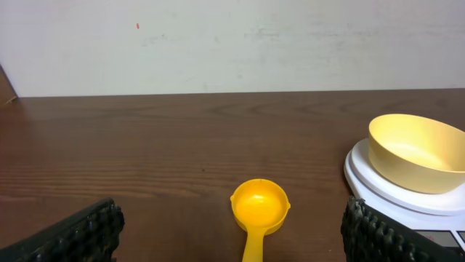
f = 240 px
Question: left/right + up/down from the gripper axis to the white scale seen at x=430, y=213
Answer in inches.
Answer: The in-plane displacement from the gripper axis to the white scale seen at x=430, y=213 amounts to 8.6 inches to the right and 4.9 inches down.

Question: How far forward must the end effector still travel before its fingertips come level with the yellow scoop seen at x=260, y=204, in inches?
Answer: Roughly 5.9 inches.

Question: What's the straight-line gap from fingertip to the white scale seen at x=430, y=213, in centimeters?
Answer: Approximately 28.1 centimeters.

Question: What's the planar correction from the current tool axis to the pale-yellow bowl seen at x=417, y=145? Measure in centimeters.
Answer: The gripper should go 25.6 centimeters to the right and 8.9 centimeters down.

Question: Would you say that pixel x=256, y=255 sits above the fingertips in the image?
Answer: No.

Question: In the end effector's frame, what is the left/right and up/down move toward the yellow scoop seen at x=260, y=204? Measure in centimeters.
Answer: The sideways and vertical offset from the gripper's axis to the yellow scoop seen at x=260, y=204 is 3.3 centimeters to the right and 13.7 centimeters down.

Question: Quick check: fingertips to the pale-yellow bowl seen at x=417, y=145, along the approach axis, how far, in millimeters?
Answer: Looks like 214 millimeters.

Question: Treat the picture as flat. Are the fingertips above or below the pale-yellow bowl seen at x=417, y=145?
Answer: In the picture, the fingertips are below the pale-yellow bowl seen at x=417, y=145.

